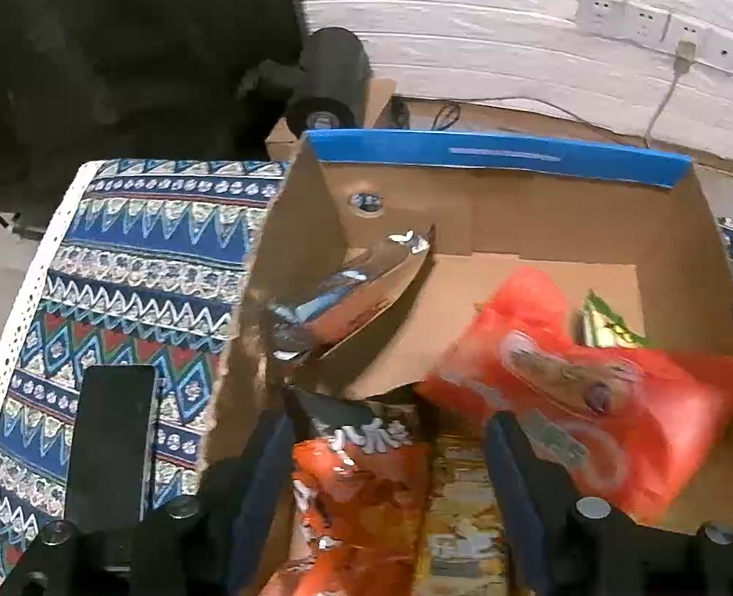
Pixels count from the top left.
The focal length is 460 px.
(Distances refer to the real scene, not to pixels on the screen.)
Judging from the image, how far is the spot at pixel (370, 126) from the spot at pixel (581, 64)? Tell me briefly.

421 millimetres or so.

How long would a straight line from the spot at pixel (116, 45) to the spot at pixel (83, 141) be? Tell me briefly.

Just about 121 millimetres.

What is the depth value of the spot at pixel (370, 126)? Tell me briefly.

Somewhere near 762 millimetres.

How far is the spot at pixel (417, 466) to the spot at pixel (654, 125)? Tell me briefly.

Looks like 910 millimetres.

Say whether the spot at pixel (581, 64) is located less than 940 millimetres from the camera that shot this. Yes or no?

Yes.

